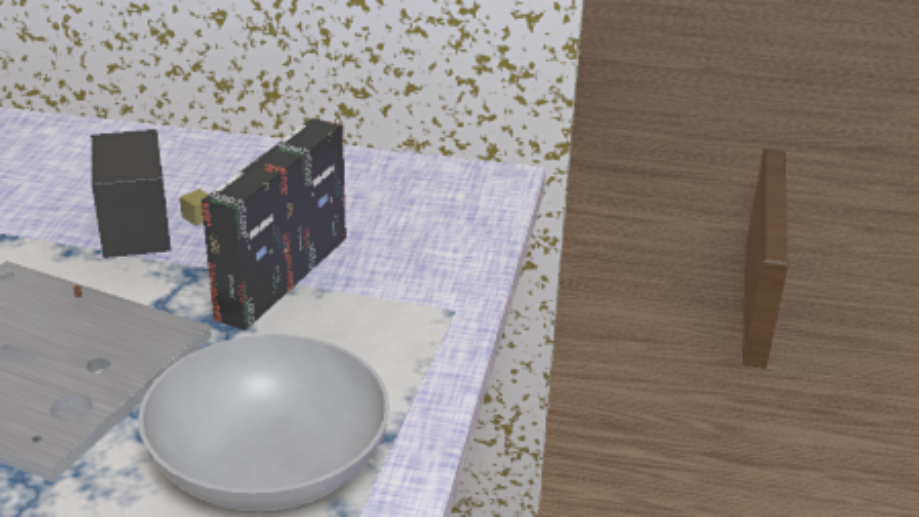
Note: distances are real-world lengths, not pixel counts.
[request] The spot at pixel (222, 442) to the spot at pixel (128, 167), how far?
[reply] ~11.5 inches
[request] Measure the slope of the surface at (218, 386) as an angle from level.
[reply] ~50 degrees
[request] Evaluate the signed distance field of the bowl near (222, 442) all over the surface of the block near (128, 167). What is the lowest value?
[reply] ~8.0 inches
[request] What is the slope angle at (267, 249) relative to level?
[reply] ~90 degrees
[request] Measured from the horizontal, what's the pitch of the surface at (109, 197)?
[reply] ~90 degrees
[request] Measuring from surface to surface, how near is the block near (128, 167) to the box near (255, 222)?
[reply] ~3.5 inches
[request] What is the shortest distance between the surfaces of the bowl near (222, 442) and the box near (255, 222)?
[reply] ~2.8 inches
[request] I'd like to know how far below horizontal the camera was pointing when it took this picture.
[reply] ~32 degrees
